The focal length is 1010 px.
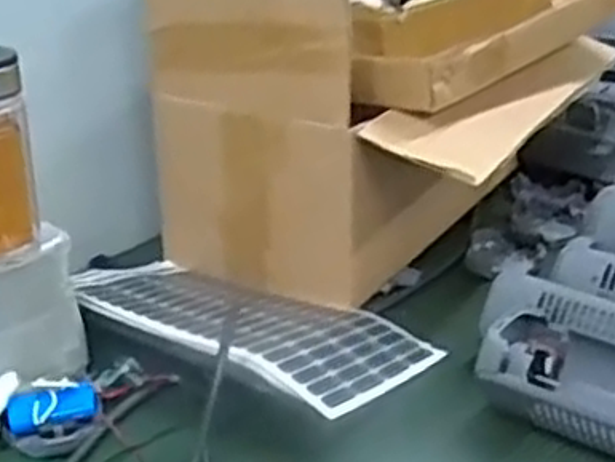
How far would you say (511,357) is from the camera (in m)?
0.76

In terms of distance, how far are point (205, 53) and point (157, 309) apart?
223 mm

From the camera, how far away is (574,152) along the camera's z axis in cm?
116.2

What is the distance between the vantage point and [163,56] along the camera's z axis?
910 millimetres

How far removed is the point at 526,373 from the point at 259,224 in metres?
0.30

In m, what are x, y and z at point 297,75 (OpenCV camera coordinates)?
(-0.009, -0.126, 0.849)

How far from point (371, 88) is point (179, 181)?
0.20 m

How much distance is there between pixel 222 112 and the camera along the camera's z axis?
2.949 feet

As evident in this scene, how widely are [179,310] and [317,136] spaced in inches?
7.34

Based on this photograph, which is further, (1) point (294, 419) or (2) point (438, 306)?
(2) point (438, 306)

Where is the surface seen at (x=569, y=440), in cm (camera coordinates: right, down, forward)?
(18.7, 15.1, 72.8)

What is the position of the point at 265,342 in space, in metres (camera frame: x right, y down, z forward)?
(-0.033, 0.088, 0.791)

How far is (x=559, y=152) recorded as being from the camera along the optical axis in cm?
117.3

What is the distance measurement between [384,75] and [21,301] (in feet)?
1.15

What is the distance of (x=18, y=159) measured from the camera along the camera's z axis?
75.0 cm

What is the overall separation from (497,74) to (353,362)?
0.957ft

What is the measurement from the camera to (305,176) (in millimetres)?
883

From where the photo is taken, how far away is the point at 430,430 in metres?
0.74

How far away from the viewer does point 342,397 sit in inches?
29.88
